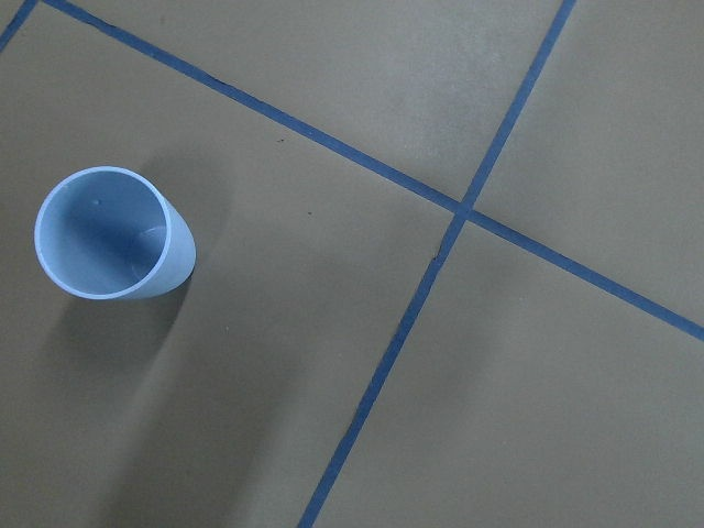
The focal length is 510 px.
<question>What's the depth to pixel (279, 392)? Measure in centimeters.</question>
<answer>The camera is 39.1 centimeters from pixel (279, 392).</answer>
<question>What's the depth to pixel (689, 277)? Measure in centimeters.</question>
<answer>The camera is 41.7 centimeters from pixel (689, 277).</answer>
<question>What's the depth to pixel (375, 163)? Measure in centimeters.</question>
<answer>The camera is 41.7 centimeters from pixel (375, 163).</answer>
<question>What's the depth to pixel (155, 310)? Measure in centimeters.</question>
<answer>The camera is 39.5 centimeters from pixel (155, 310).</answer>
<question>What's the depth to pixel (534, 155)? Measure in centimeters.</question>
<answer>The camera is 42.4 centimeters from pixel (534, 155).</answer>
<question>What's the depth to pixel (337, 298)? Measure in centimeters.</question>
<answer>The camera is 40.2 centimeters from pixel (337, 298).</answer>
